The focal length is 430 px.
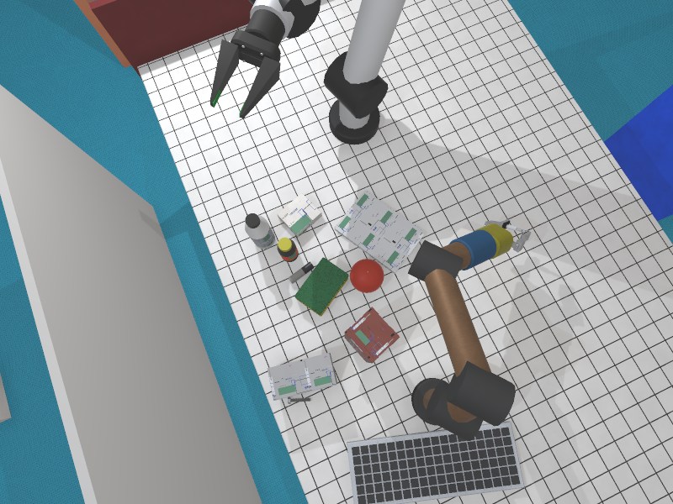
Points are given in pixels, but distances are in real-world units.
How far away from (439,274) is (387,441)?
40.0 cm

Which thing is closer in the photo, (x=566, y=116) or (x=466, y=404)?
(x=466, y=404)

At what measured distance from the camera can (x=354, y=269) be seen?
0.959 meters

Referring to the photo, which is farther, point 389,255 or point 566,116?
point 566,116

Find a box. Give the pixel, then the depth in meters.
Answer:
[299, 215], 1.027 meters

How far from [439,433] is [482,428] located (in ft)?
0.304

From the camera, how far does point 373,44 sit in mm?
822

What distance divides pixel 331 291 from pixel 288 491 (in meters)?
1.072

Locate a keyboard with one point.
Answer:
[433, 465]

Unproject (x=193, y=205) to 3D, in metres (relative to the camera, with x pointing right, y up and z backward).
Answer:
(-0.359, 0.117, -1.067)

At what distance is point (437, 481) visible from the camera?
2.929 feet

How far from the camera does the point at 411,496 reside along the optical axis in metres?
0.887

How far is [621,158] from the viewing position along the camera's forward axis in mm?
1705

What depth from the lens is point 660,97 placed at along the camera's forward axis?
4.736 ft

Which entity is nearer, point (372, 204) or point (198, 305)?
point (372, 204)

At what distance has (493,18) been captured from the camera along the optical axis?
1.189 metres

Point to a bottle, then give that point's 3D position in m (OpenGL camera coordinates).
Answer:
(288, 249), at (-0.107, 0.005, -0.944)

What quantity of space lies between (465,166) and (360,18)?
17.94 inches

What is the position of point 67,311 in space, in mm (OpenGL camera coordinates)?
(-585, -129, -928)

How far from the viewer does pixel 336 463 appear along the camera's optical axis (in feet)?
3.010
